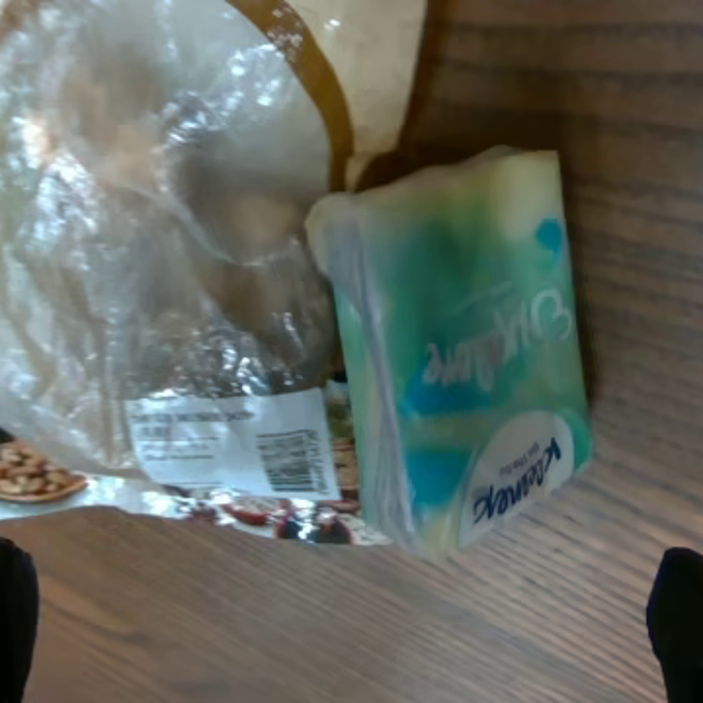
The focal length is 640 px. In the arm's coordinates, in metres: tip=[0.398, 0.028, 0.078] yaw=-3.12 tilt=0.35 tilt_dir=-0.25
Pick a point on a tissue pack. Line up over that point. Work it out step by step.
Tissue pack: pixel (461, 352)
Going straight down, the gripper lands at: (387, 467)
Offset right in the image ≈ 0.011 m
Offset up in the image ≈ 0.022 m
Image right, in the arm's axes = (cos(yaw), sin(yaw)) = (cos(-3.12), sin(-3.12)) = (-1.000, -0.022)
Image up, in the arm's axes = (-sin(yaw), cos(yaw)) = (0.022, -1.000)
Move = offset right · image right + offset up · image up = 0.011 · (-1.000, -0.022) + 0.022 · (0.022, -1.000) = (-0.011, -0.022) m
New position = tip + move = (0.398, 0.028) + (-0.011, -0.022) = (0.387, 0.006) m
Length of the move = √((-0.011)² + (-0.022)²) = 0.025 m
Lined up before the move (within 0.02 m)? 0.025 ≥ 0.02, so no
